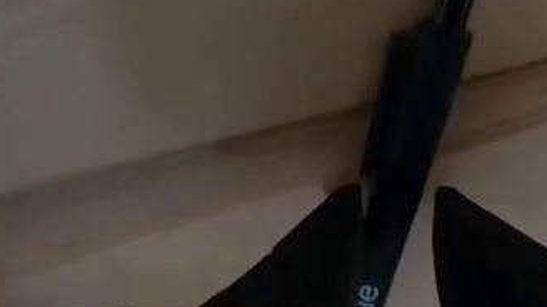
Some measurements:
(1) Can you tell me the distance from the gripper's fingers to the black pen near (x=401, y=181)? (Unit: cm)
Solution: That's about 1.2 centimeters.
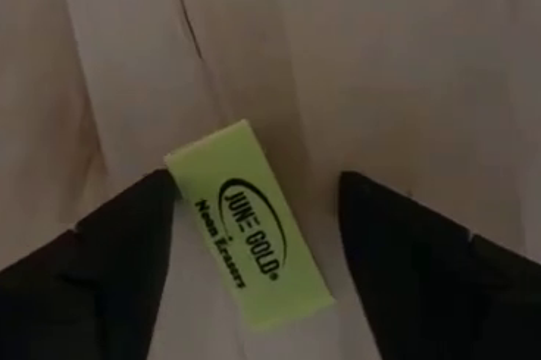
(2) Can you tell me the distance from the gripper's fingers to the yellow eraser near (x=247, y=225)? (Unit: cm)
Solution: That's about 0.8 centimeters.
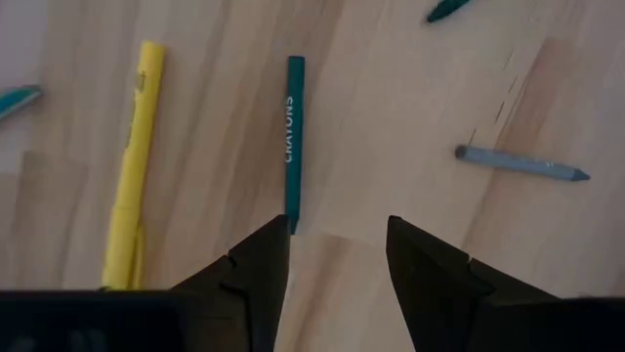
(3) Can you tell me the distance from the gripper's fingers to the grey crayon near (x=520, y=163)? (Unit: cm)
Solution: That's about 13.3 centimeters.
